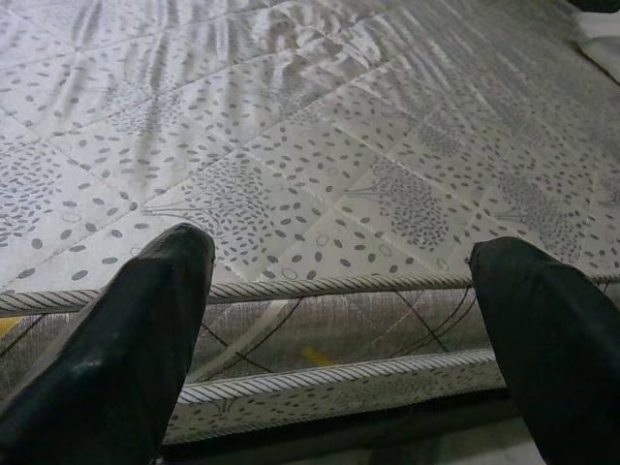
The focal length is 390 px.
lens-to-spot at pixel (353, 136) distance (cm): 41
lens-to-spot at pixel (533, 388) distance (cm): 8
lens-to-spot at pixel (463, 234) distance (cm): 35
